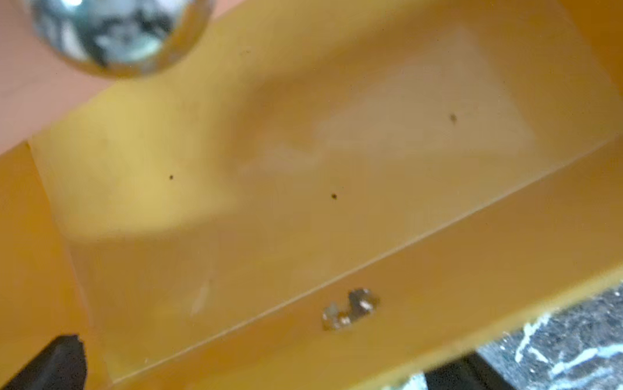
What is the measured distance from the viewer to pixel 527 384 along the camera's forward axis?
252mm

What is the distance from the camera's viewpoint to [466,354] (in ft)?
0.31

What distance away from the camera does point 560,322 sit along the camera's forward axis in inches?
9.79

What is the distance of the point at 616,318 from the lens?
247mm

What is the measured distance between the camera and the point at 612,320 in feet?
0.81

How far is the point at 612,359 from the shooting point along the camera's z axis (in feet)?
0.81
